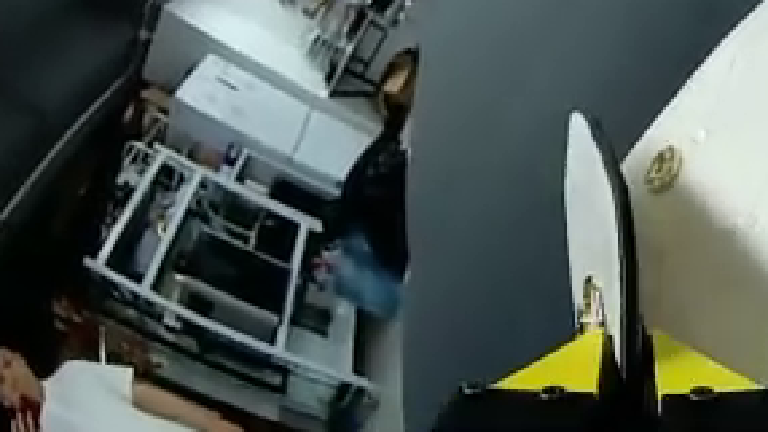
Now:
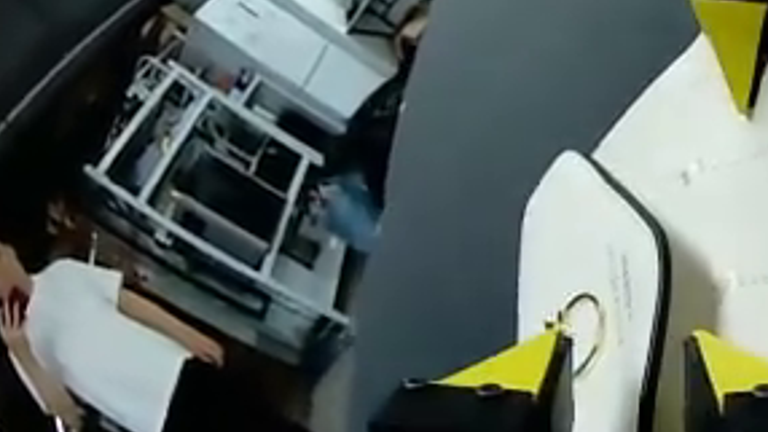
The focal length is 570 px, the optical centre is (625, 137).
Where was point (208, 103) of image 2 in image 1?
[199, 182]
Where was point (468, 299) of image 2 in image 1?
[531, 322]
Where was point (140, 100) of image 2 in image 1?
[132, 186]
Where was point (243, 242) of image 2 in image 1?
[253, 318]
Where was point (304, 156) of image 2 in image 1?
[302, 224]
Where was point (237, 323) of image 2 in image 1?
[258, 400]
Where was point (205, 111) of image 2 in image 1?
[197, 190]
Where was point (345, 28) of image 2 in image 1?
[325, 91]
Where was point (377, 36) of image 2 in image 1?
[358, 96]
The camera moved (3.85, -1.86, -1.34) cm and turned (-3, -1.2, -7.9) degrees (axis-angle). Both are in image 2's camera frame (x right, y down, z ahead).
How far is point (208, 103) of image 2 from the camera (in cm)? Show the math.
Match in image 1: (199, 182)
Lens distortion: too large to triangulate
Estimated depth ≈ 335.4 cm
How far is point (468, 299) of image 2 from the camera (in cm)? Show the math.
Match in image 1: (531, 322)
Lens distortion: too large to triangulate
Estimated depth ≈ 35.9 cm
